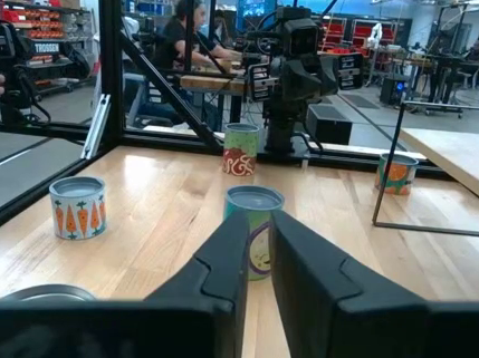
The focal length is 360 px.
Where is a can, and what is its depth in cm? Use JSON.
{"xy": [75, 192], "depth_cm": 43.9}
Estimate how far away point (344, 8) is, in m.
4.156
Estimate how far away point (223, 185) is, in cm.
62.1
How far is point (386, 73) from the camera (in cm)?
433.9
